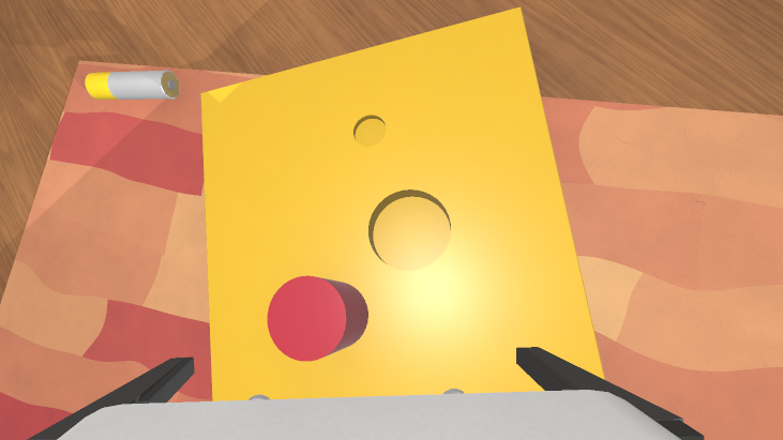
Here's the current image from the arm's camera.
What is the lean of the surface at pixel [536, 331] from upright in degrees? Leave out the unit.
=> 90
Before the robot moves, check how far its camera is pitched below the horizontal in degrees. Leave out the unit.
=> 75
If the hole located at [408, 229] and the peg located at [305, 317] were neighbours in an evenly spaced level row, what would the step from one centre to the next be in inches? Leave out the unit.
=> 2
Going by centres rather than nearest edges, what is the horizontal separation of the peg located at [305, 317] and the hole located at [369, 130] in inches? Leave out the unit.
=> 4
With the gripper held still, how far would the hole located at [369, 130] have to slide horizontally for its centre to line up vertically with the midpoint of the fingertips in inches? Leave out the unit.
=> 4
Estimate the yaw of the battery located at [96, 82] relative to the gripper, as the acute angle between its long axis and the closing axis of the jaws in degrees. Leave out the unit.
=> 9
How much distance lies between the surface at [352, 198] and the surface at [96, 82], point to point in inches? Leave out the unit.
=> 8
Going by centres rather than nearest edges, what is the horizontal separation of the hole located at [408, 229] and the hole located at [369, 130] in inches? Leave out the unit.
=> 2
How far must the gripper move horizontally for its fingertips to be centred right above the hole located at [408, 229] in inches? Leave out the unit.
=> 2
